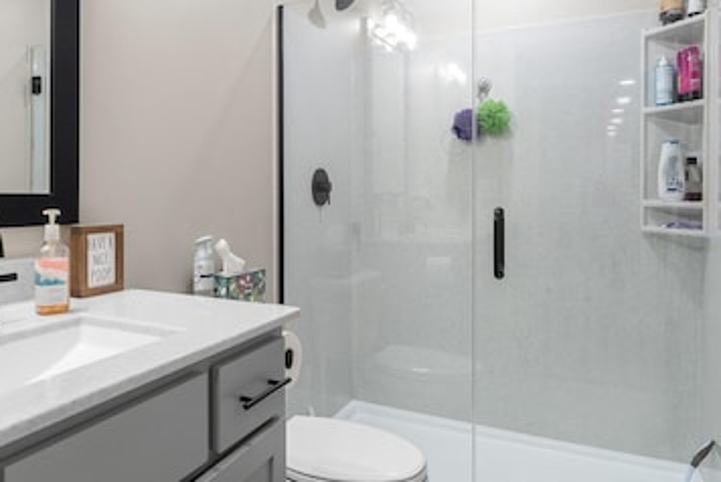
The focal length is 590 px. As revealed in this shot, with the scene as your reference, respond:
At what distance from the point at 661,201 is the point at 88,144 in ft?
6.88

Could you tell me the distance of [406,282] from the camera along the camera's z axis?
9.43 ft

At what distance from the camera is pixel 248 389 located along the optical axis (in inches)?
43.7

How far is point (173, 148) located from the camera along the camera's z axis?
1780 millimetres

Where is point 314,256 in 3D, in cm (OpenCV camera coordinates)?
(-22, 7, 264)

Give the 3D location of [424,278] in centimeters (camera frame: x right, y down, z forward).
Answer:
(29, 18, 284)

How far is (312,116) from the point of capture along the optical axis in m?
2.59

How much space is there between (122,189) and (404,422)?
1.86 metres

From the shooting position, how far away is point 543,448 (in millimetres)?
2721

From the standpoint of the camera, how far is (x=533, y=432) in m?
2.75

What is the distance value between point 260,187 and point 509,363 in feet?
4.62

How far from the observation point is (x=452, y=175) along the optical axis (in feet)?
9.02

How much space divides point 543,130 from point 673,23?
60 cm

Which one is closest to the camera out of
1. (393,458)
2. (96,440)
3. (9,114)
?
(96,440)

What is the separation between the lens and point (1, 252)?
0.95 metres

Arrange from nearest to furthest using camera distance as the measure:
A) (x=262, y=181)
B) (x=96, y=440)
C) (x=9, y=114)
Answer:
(x=96, y=440) → (x=9, y=114) → (x=262, y=181)

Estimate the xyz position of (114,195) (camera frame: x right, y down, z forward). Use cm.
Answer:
(-69, -13, 157)

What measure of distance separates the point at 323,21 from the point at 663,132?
1.48 meters

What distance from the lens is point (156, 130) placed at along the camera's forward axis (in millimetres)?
1713

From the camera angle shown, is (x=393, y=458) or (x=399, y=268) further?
(x=399, y=268)

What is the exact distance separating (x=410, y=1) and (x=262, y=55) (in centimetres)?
85

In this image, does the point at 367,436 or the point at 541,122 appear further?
the point at 541,122

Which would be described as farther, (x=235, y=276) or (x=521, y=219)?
(x=521, y=219)
